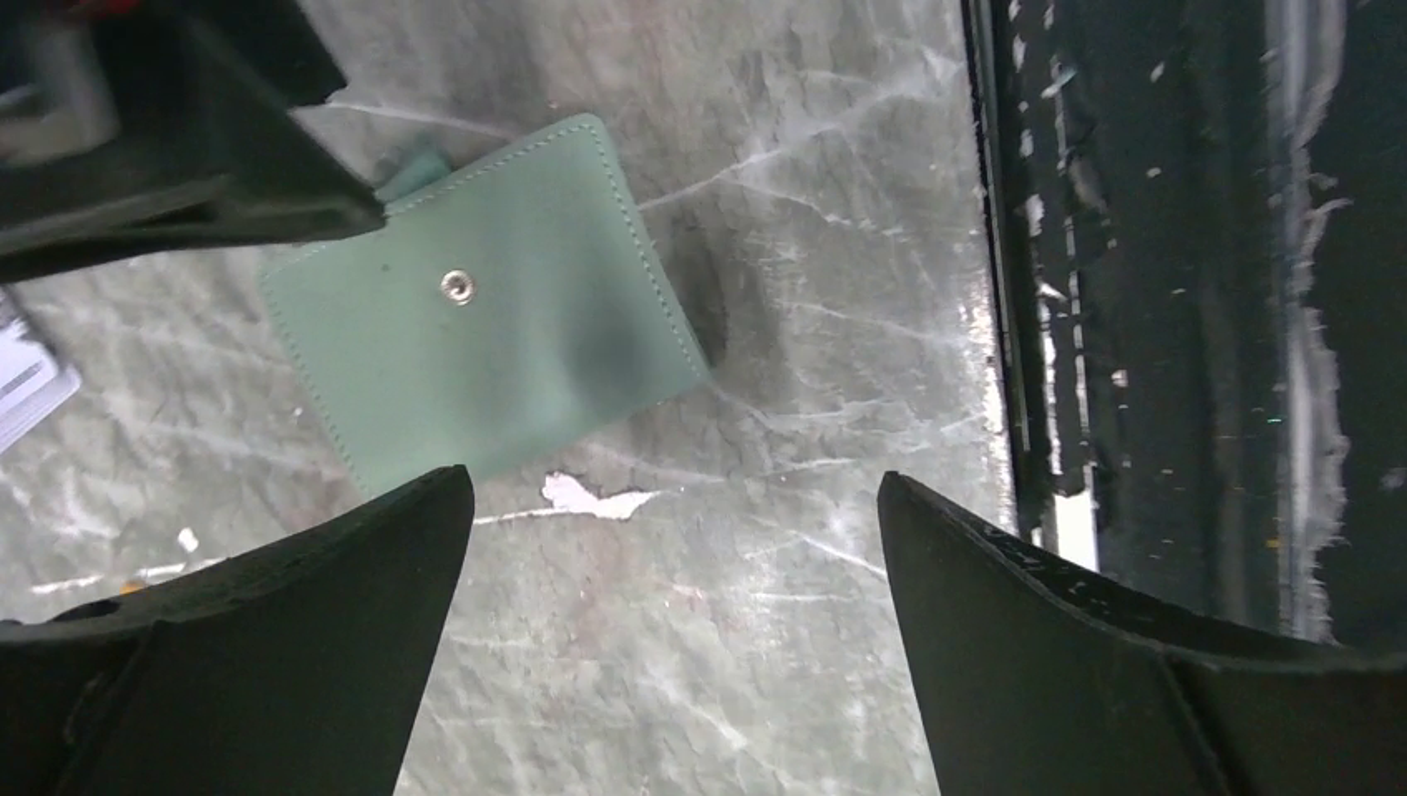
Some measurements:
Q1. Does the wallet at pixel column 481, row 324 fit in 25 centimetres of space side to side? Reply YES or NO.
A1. YES.

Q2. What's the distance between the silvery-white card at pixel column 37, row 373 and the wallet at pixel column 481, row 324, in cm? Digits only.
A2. 14.0

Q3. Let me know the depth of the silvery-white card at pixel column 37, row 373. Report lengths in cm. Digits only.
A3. 21.5

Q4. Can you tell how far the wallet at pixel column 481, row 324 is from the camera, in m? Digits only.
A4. 0.205

